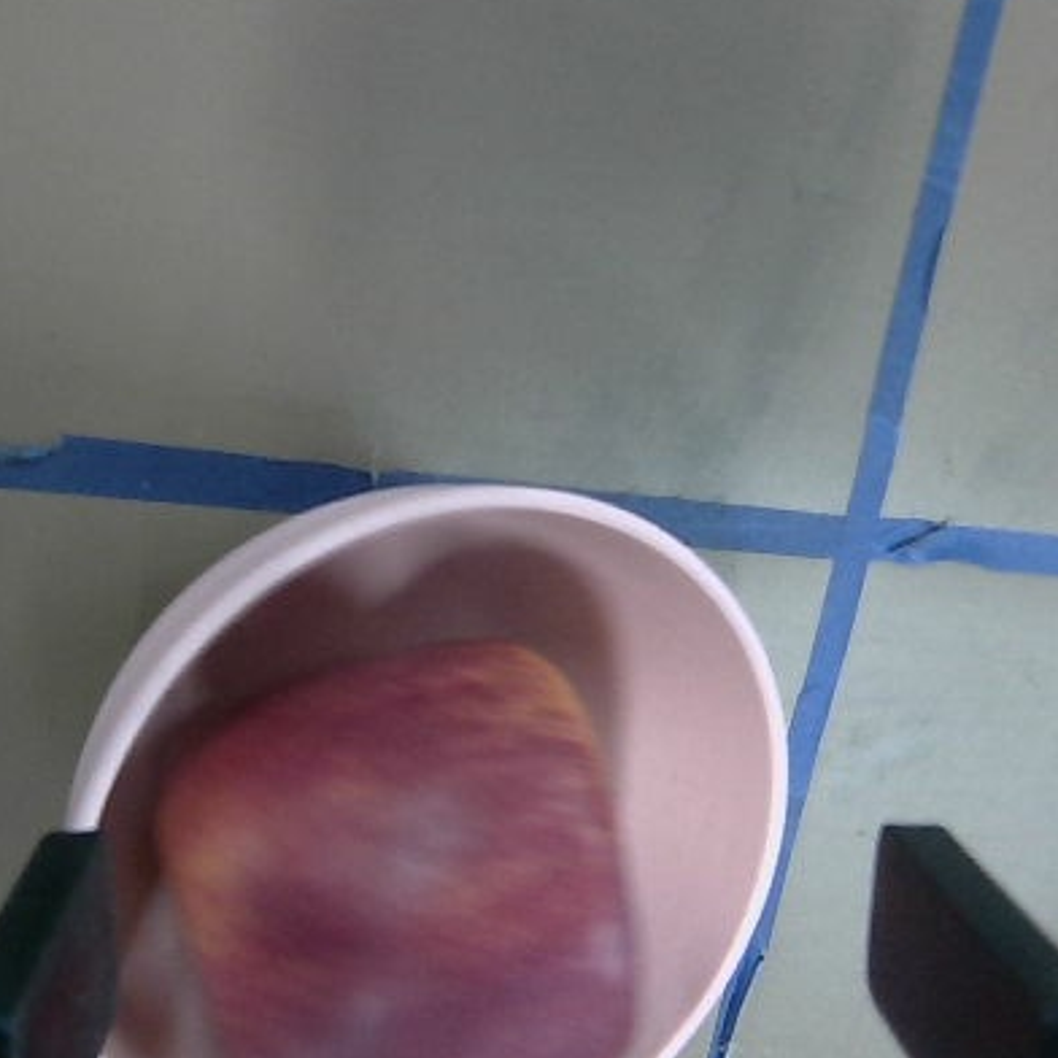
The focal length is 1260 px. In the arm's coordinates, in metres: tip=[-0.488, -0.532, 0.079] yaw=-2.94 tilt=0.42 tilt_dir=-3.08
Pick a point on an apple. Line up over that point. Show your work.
Apple: pixel (390, 859)
Where the gripper would land: (417, 795)
Offset right in the image ≈ -0.005 m
Offset up in the image ≈ -0.009 m
Image right, in the arm's axes = (cos(yaw), sin(yaw)) = (cos(-2.94), sin(-2.94)) = (-0.980, -0.200)
Image up, in the arm's axes = (-sin(yaw), cos(yaw)) = (0.200, -0.980)
Move = offset right × image right + offset up × image up = -0.005 × (-0.980, -0.200) + (-0.009) × (0.200, -0.980) = (0.003, 0.010) m
Goal = tip + move = (-0.488, -0.532) + (0.003, 0.010) = (-0.485, -0.522) m
Distance to move = √(0.003² + 0.010²) = 0.010 m
Lined up before the move (within 0.02 m)? 0.010 < 0.02, so yes
